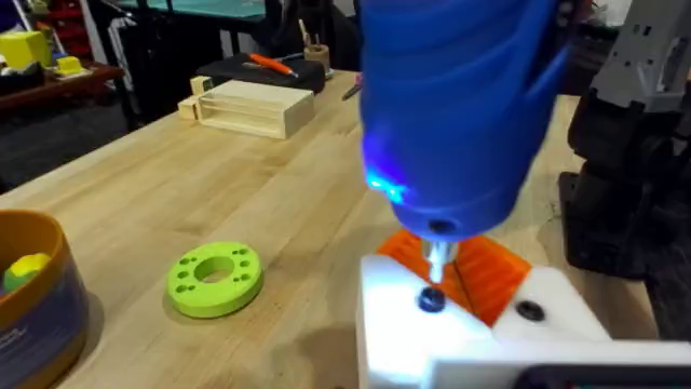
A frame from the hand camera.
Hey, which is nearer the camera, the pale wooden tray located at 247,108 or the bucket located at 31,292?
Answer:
The bucket.
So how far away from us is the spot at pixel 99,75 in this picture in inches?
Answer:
54.3 inches.
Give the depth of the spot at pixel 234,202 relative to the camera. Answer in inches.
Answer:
20.1 inches.
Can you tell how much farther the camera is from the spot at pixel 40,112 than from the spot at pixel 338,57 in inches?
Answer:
57.3 inches.
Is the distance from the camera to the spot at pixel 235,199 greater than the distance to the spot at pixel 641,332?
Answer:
Yes.
